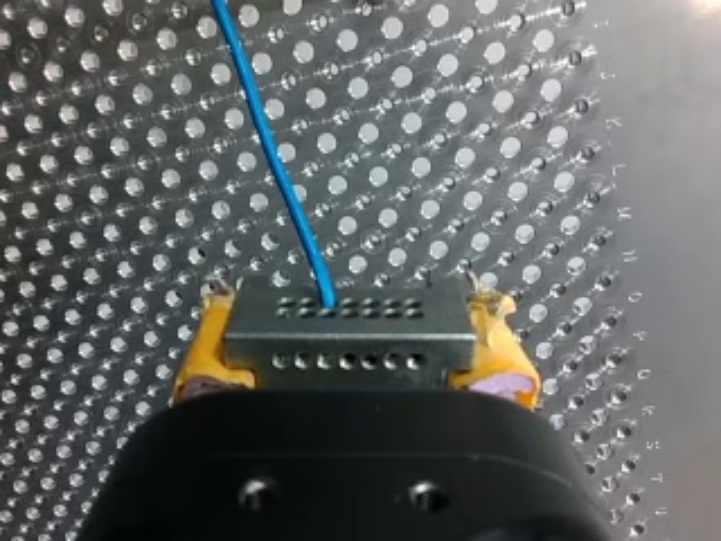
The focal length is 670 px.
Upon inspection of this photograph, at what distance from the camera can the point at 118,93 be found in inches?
12.57

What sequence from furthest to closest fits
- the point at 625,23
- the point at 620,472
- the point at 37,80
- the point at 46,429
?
the point at 46,429 > the point at 620,472 > the point at 37,80 > the point at 625,23

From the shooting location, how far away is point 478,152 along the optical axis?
30.5 centimetres

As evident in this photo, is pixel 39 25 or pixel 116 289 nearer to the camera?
pixel 39 25

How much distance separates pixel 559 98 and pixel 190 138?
0.170 m

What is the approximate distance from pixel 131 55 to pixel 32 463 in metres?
0.252

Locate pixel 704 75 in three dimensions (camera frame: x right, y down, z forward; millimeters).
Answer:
(140, -79, 280)

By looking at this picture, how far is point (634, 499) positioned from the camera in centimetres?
35.2

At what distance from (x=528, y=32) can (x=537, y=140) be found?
45 millimetres

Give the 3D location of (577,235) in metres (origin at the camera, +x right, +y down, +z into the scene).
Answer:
(0.099, -0.016, 0.311)

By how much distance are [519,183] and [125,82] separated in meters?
0.189

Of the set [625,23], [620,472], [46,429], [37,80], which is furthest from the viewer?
[46,429]

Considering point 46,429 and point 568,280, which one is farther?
point 46,429

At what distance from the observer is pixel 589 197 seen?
0.997 feet

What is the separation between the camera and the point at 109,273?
0.353m

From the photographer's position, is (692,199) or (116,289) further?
(116,289)

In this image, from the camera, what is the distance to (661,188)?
29.8cm

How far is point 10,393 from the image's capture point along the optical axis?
0.388m

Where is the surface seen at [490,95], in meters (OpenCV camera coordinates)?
(0.056, -0.076, 0.296)

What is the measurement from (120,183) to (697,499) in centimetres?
33.2

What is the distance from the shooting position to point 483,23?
11.28 inches

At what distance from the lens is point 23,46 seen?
31.8 cm

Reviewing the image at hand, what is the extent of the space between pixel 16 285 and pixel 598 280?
0.300 meters
